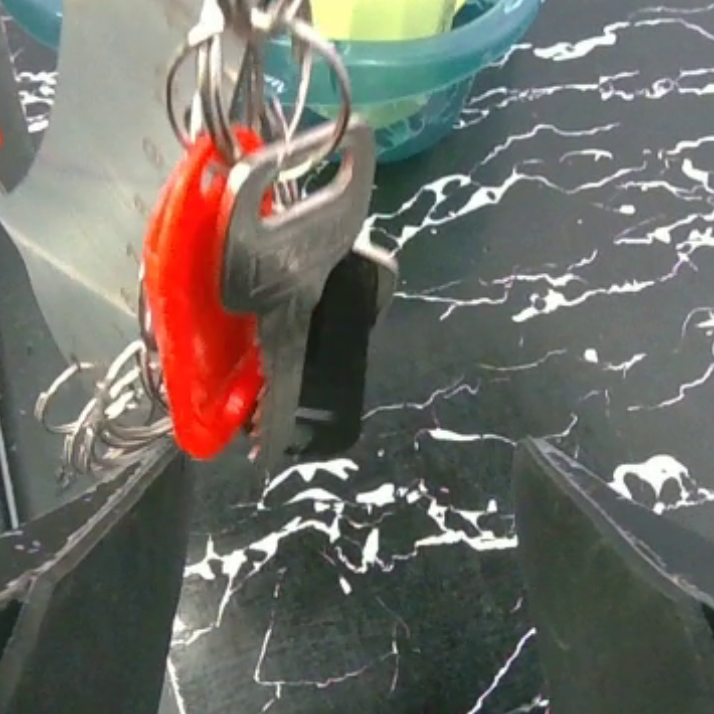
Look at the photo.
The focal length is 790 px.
Measured against the claw, the red-headed key at (198,296) lies left.
The silvery key at (296,236) lies roughly 3 in from the fingertips.
